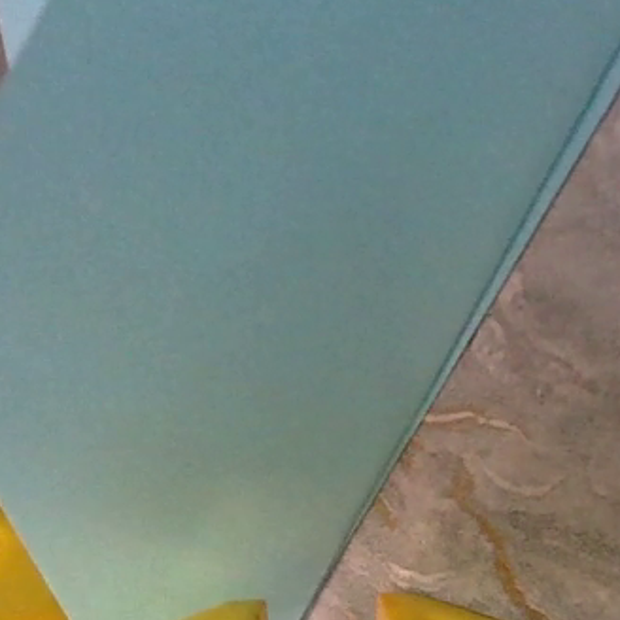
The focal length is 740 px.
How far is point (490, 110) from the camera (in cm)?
6.6
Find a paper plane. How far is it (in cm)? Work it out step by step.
Location: (276, 220)
Opposite edges: (26, 43), (481, 315)
Span in pixels = √((481 - 26)² + (315 - 43)²) = 530 px
True span ≈ 5.6 cm
Distance from the camera = focal length · true span / span in pixels = 740 · 5.6 / 530 = 7.8 cm
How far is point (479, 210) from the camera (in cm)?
7.0
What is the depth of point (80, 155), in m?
0.081
